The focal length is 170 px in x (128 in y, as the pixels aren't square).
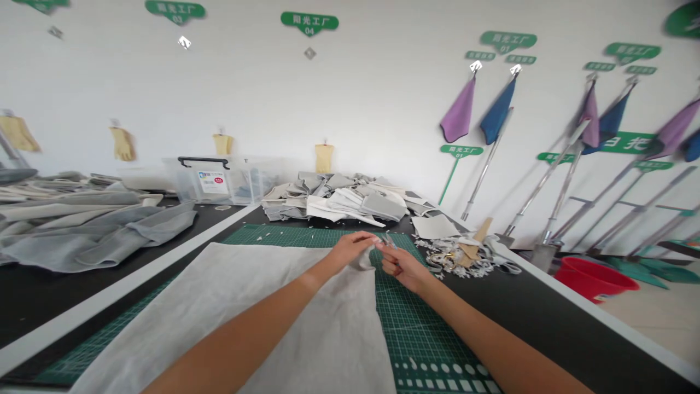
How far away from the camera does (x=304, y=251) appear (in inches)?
19.51

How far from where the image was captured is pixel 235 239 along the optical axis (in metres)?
0.548

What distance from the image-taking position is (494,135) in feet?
3.990

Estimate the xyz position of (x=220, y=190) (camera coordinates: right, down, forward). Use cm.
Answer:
(-61.8, -3.3, 82.1)

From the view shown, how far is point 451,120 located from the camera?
3.786ft

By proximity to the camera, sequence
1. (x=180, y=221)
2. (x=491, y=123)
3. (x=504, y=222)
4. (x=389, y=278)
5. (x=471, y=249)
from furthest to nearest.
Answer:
(x=504, y=222)
(x=491, y=123)
(x=180, y=221)
(x=471, y=249)
(x=389, y=278)

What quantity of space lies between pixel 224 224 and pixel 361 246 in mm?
573

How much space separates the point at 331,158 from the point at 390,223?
2.797 ft

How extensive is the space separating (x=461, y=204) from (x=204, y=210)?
1795 millimetres

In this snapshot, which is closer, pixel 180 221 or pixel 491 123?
pixel 180 221

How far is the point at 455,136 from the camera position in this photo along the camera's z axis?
3.952 ft

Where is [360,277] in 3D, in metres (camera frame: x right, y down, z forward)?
(0.032, 0.243, 0.375)

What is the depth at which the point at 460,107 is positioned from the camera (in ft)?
3.609

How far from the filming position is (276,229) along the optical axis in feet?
2.020

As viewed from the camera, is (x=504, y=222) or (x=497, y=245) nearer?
(x=497, y=245)

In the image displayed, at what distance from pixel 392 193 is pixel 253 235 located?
0.724 metres

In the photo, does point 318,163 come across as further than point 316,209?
Yes

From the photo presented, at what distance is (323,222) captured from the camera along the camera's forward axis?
706mm

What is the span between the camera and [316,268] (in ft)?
1.063

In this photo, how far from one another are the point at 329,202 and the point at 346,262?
433mm

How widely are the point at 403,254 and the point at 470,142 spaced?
4.473ft

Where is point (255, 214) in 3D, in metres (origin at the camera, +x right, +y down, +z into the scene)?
(-0.403, 0.113, 0.748)

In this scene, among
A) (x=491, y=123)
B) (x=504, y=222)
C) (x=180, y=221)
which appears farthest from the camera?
(x=504, y=222)
